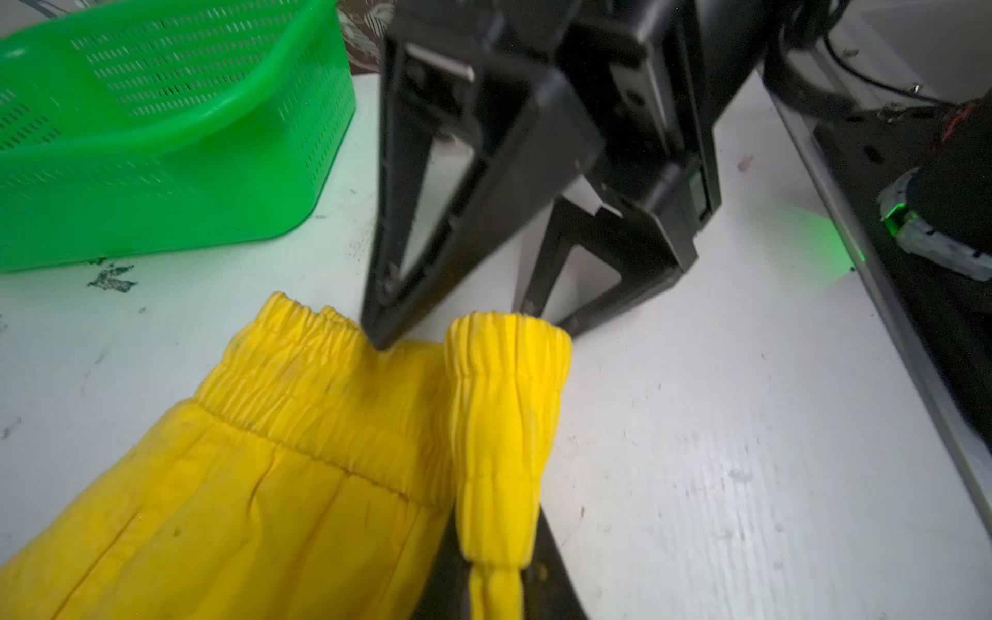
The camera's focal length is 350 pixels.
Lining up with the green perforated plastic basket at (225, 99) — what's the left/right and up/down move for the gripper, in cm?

12.9 left, 9.4 up

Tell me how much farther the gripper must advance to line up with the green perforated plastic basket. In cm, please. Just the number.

13.4

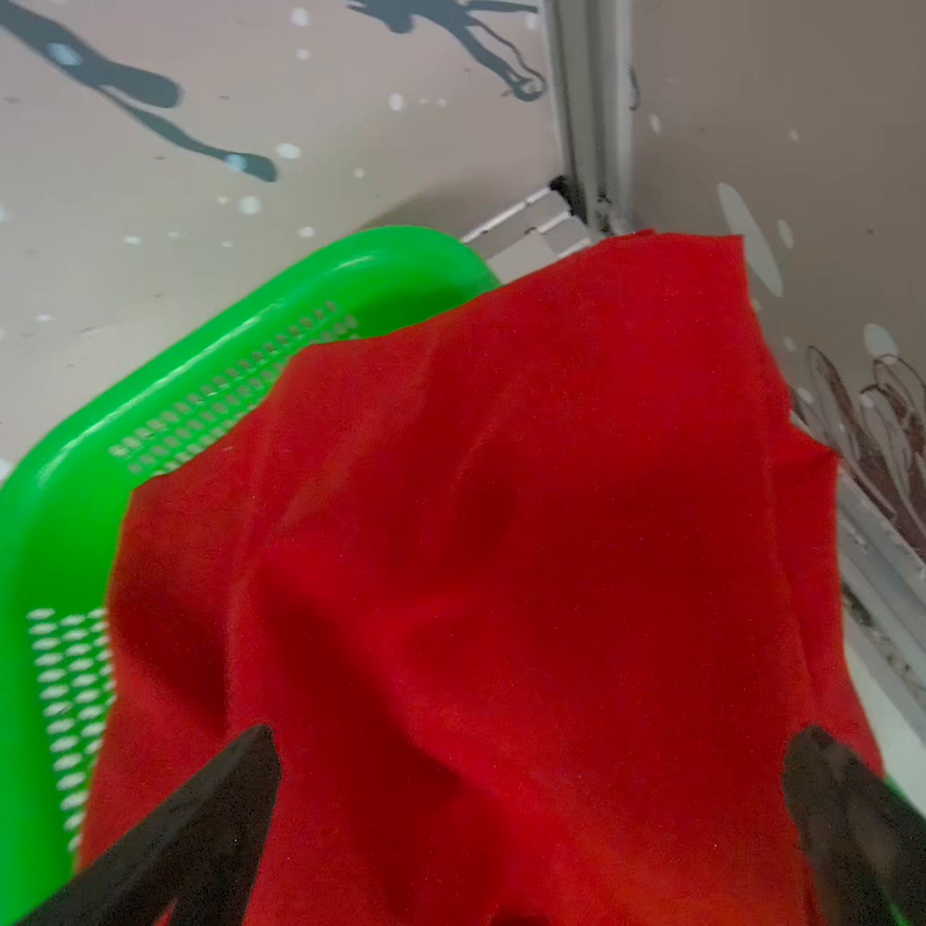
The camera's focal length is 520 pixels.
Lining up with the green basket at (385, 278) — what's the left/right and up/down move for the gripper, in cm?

7.1 left, 4.4 up

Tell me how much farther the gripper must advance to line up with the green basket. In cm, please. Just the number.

20.9

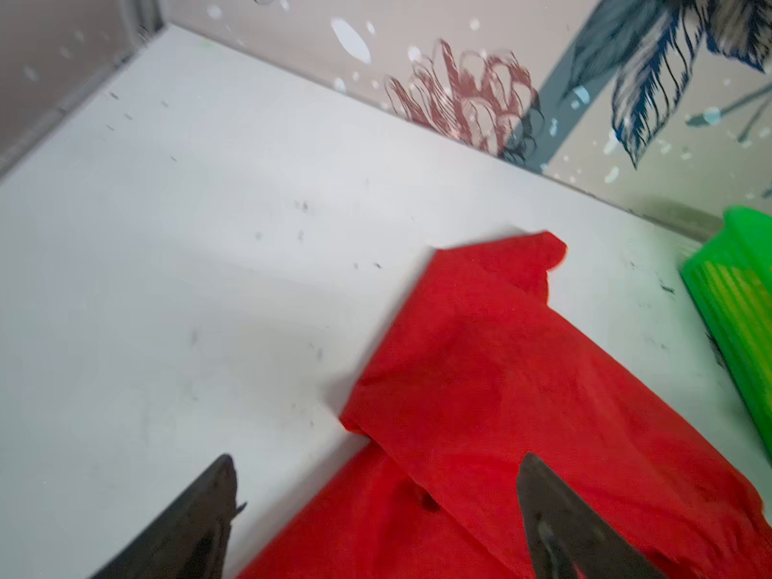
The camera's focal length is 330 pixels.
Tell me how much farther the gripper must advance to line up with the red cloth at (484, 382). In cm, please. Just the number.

15.0

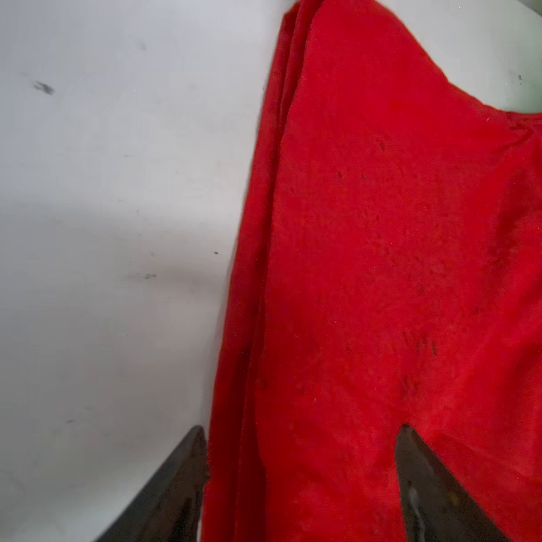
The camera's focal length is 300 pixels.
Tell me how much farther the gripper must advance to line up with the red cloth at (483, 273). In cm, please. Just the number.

11.4

